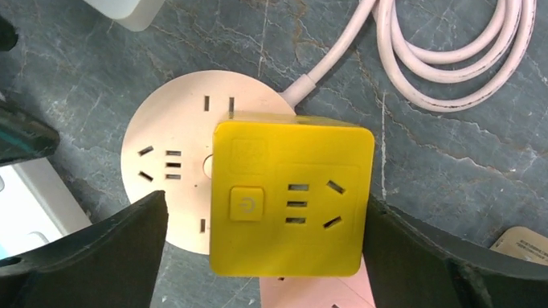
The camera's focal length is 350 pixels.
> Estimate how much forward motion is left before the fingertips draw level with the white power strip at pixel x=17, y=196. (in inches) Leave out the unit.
0.6
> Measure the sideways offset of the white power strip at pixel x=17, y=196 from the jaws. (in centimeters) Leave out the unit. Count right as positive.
-12.8
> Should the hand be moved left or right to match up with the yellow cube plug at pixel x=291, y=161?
right
